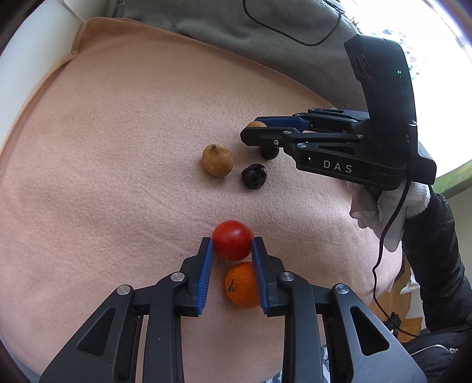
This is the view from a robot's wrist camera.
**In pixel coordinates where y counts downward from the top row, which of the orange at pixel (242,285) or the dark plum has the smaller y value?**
the dark plum

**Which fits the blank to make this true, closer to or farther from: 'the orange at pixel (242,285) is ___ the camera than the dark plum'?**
closer to

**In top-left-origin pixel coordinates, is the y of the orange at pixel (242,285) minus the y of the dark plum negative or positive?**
positive

